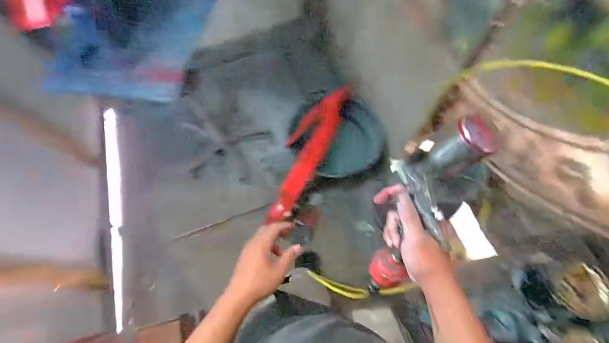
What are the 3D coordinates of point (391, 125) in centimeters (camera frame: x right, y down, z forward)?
(40.4, -21.5, 139.7)

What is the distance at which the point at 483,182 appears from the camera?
1055mm

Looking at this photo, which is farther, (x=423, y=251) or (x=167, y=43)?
(x=167, y=43)

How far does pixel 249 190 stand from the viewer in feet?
6.13

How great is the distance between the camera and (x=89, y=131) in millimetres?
1806

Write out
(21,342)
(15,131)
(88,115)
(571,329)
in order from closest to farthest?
(571,329) < (21,342) < (15,131) < (88,115)

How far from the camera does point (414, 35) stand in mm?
1095

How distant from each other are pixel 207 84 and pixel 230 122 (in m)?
0.24

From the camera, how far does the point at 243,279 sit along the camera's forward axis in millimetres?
471

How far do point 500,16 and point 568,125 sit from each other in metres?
0.32

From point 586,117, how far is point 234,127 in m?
1.52

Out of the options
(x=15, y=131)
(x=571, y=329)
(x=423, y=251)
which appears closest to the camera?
(x=423, y=251)

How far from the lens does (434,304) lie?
0.38 meters

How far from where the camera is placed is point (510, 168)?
95.3cm

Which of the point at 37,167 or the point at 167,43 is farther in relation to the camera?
the point at 37,167

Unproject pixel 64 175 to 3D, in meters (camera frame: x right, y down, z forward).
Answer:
(-1.415, 0.024, 1.764)

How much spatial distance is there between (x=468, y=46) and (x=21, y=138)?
83.04 inches

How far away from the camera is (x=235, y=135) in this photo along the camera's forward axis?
1.78 metres

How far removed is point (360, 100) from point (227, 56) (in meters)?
0.75

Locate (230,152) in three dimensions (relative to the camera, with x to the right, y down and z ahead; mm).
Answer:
(-451, -115, 1813)

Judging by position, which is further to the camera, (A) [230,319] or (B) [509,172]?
(B) [509,172]

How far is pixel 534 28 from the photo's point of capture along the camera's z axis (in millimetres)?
709

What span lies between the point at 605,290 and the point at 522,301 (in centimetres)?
14.3
